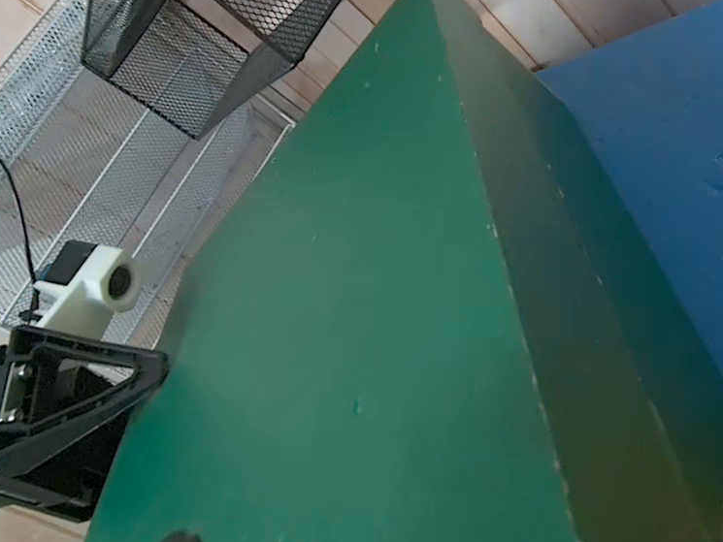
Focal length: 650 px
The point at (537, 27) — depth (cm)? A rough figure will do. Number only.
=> 50
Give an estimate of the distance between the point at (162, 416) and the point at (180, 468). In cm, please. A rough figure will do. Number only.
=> 7
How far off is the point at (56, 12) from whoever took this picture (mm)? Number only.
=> 696
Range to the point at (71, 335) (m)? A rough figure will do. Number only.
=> 0.36
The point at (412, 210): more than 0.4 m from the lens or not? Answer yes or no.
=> No
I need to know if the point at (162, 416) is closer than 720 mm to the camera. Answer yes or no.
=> Yes
